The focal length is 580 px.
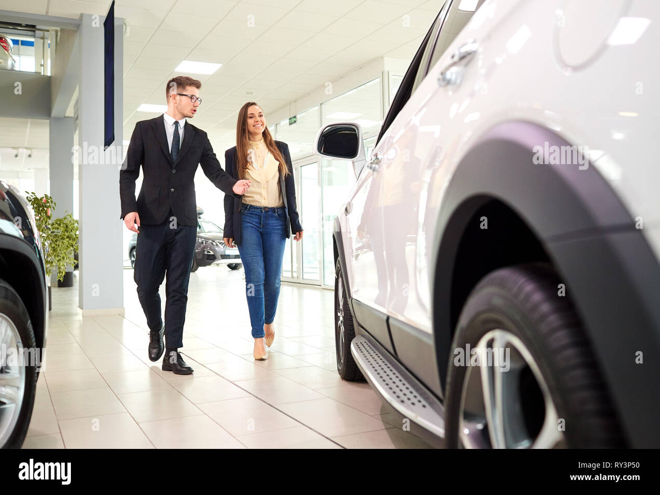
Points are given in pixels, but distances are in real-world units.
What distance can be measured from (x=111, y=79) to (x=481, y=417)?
6166 millimetres

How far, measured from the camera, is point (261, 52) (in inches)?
339

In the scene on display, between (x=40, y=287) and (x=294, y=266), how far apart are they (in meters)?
10.4

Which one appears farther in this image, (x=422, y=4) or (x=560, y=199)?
(x=422, y=4)

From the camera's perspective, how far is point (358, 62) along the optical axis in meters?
9.20

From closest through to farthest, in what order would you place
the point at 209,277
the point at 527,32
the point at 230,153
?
1. the point at 527,32
2. the point at 230,153
3. the point at 209,277

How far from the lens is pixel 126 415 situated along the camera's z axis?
256 cm

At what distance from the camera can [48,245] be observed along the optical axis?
716cm

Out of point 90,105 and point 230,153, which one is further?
point 90,105

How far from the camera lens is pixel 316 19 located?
737cm

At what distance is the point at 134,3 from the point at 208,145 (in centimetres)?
397

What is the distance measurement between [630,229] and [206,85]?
33.9 ft

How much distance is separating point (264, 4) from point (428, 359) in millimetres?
6401

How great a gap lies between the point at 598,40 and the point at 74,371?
3560 millimetres

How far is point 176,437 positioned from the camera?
7.28 ft

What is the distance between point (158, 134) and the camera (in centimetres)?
343

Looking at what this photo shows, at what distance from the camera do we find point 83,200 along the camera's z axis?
682 cm

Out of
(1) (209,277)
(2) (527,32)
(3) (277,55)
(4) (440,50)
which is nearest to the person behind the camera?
(2) (527,32)

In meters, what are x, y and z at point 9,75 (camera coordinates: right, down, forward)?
(-5.91, -3.17, 10.74)

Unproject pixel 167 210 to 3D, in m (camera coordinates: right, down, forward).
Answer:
(-0.94, -0.21, 3.37)

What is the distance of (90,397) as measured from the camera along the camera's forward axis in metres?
2.91

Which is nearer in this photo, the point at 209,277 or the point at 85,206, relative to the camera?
the point at 85,206
